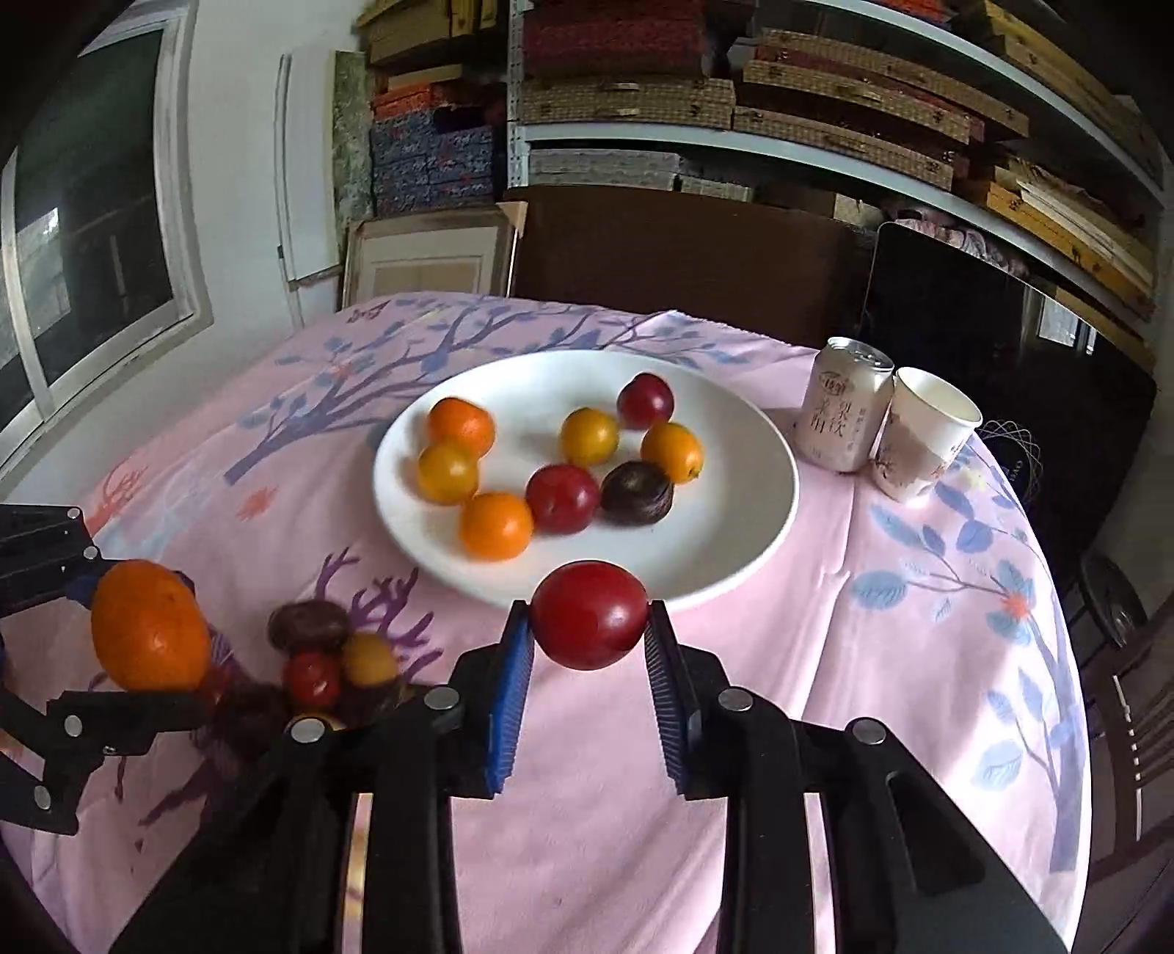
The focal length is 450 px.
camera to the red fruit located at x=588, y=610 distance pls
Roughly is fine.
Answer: 11cm or so.
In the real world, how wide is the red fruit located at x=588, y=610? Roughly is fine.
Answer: About 3cm across.
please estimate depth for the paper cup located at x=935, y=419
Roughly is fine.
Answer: The camera is 23cm from the paper cup located at x=935, y=419.
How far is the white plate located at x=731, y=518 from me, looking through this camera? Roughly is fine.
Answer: About 25cm from the camera.
